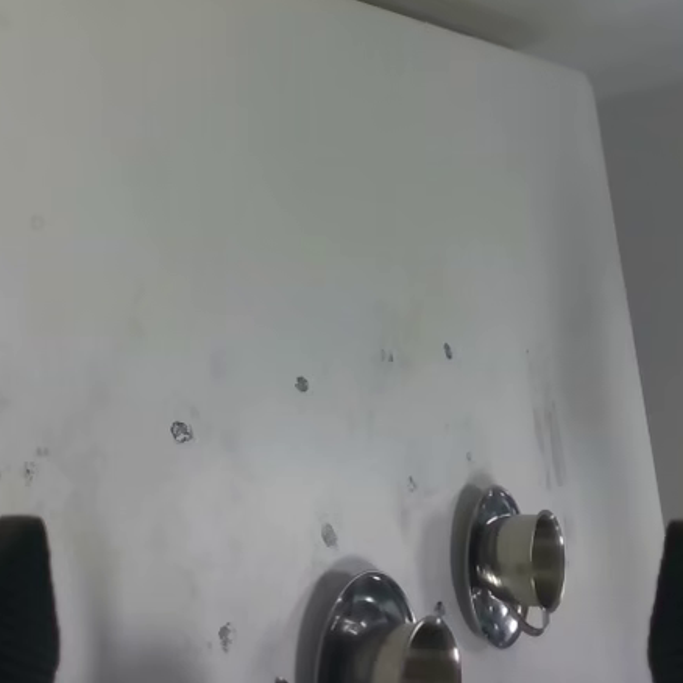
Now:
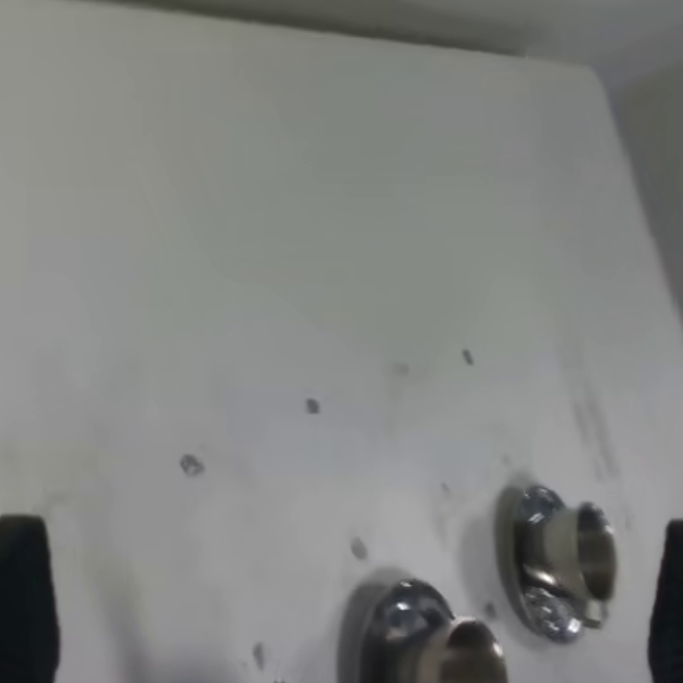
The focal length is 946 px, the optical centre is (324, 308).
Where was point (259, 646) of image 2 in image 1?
[226, 627]
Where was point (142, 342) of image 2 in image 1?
[144, 298]
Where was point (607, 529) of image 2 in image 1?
[560, 539]
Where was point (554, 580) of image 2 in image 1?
[500, 583]
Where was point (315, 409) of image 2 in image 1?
[304, 386]
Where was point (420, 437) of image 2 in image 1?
[394, 427]
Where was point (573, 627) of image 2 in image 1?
[512, 632]
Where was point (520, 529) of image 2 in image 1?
[476, 529]
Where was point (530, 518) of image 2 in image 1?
[489, 519]
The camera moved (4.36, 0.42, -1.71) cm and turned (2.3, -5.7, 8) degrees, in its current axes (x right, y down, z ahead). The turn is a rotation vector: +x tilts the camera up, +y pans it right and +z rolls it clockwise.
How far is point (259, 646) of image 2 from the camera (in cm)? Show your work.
Same point in image 1: (226, 627)
Lens distortion: small
Corrected for the turn = (226, 627) rotated by (-2.3, 5.7, -8) degrees = (368, 673)
Parallax in x = 368 - 259 = 109 px
Pixels from centre = 368 - 324 = 44 px
Depth = (focal length × move right - pixels from centre × move ahead) / parallax = (946 × 4.36 - 44 × (-1.71)) / 109 = (4124.56 - (-75.24)) / 109 = 4199.8 / 109 = 38.5 cm
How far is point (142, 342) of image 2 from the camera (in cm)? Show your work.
Same point in image 1: (144, 298)
Lens distortion: small
Corrected for the turn = (144, 298) rotated by (-2.3, 5.7, -8) degrees = (243, 354)
Parallax in x = 243 - 142 = 101 px
Pixels from centre = 243 - 324 = -81 px
Depth = (focal length × move right - pixels from centre × move ahead) / parallax = (946 × 4.36 - (-81) × (-1.71)) / 101 = (4124.56 - 138.51) / 101 = 3986.05 / 101 = 39.5 cm
